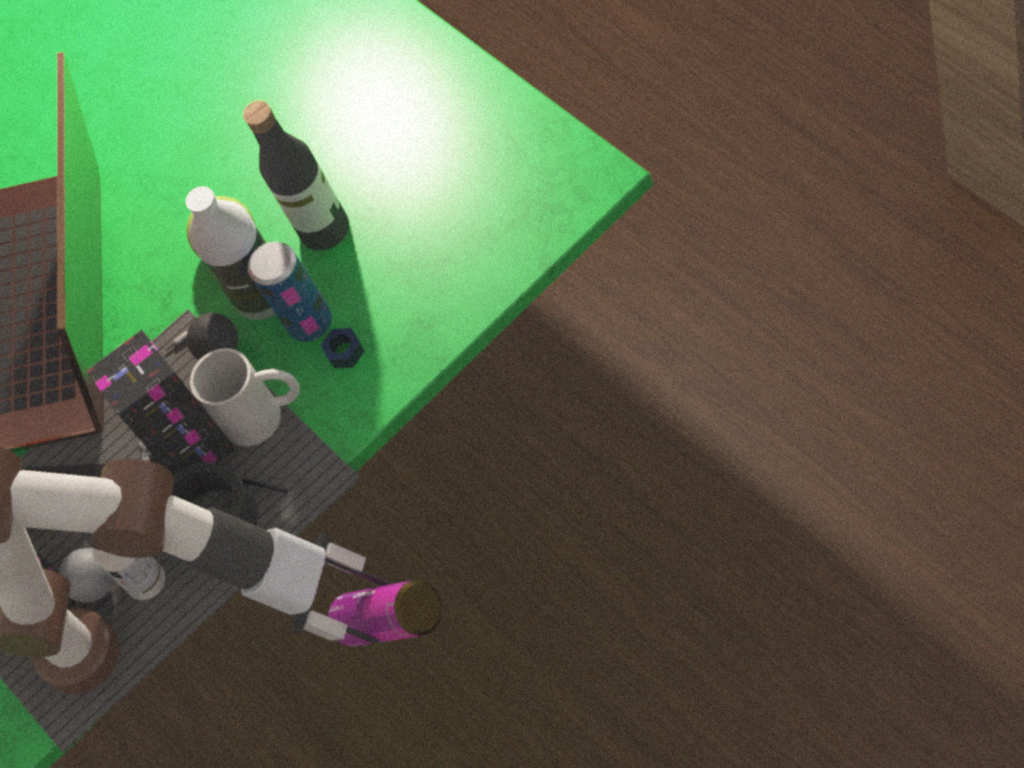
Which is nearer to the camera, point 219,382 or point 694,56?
point 219,382

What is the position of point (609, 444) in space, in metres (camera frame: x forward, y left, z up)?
(3.214, -0.142, -0.088)

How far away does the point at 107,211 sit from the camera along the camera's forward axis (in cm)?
257.0

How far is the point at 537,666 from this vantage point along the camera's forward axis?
10.102ft

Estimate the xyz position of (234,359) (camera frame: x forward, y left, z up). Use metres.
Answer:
(2.332, 0.293, 0.026)

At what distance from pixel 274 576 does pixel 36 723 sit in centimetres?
39.0

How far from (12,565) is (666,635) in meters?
1.24

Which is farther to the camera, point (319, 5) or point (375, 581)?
point (319, 5)

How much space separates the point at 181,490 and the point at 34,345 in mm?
290

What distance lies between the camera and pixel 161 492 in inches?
78.86

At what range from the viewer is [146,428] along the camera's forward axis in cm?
225.4

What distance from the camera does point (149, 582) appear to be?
229.3cm

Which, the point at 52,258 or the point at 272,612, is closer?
the point at 52,258

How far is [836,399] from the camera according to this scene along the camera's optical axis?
316.2cm

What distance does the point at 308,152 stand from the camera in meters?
2.36

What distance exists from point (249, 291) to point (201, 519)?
1.426 ft

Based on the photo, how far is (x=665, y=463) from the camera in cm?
317.9
